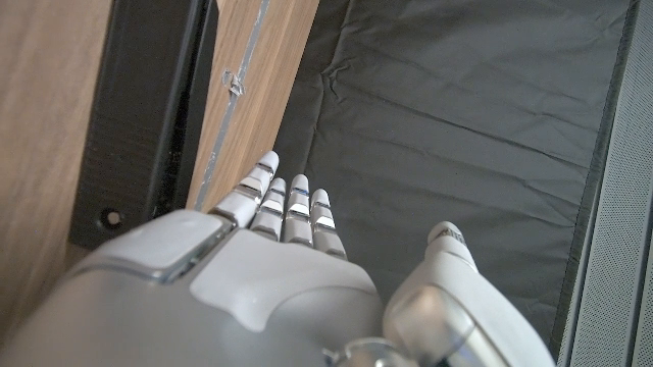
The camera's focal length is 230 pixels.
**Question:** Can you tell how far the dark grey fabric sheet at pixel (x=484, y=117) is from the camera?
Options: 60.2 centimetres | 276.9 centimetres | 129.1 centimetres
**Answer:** 60.2 centimetres

